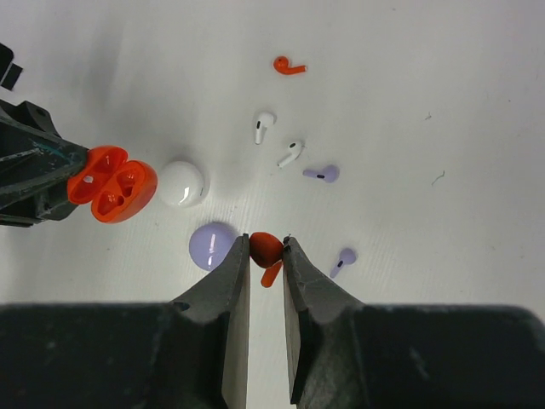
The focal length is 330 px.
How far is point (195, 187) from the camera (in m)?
0.338
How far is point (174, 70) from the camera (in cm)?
35.1
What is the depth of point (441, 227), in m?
0.319
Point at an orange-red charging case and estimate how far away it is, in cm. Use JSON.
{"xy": [117, 187], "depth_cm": 21.2}
